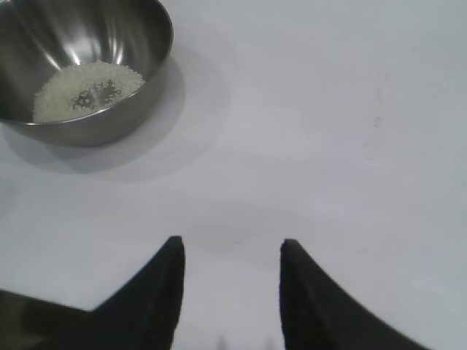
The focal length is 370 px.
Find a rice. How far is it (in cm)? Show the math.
Pixel: (86, 89)
Endpoints: (34, 104), (138, 73)
Apparent span = √((138 − 34)² + (104 − 73)²) = 109 px
Actual span ≈ 11.6 cm
Depth = focal length × actual span / apparent span = 370 × 11.6 / 109 = 39.4 cm
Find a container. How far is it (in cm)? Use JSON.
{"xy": [88, 69], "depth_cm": 44.4}
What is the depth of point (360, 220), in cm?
34.5
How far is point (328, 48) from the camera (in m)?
0.467
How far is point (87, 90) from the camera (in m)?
0.430
